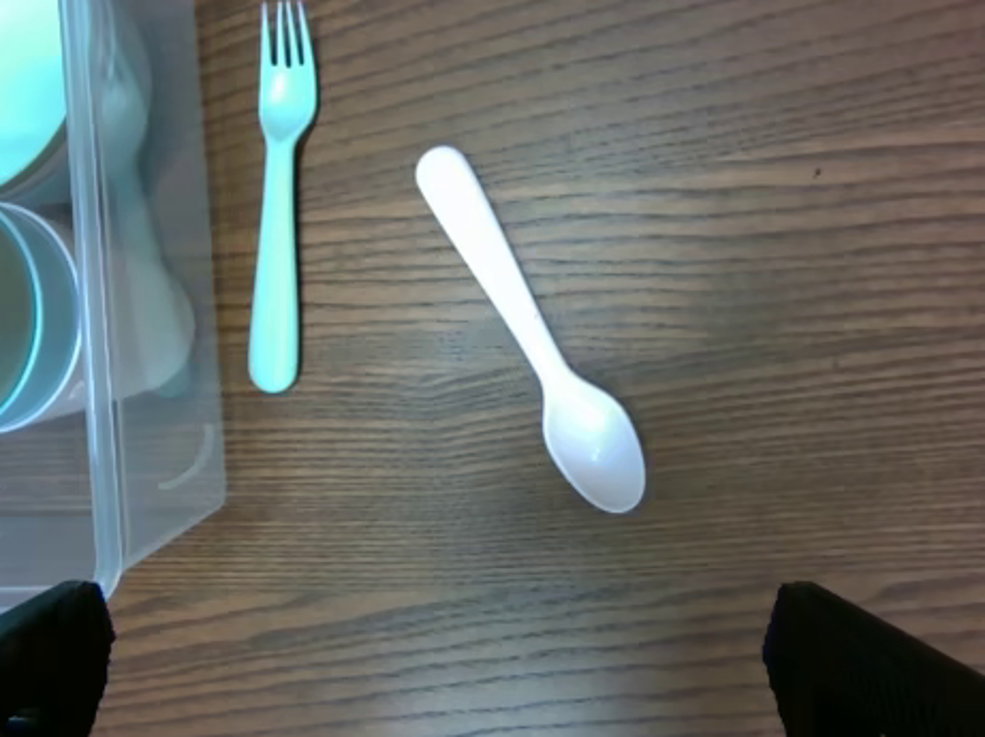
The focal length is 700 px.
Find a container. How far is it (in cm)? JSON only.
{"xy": [52, 500], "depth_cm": 32.7}
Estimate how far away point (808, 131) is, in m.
0.26
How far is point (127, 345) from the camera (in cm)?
24.2
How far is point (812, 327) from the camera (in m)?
0.26
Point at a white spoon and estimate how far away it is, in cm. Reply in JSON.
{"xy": [588, 428], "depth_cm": 26.6}
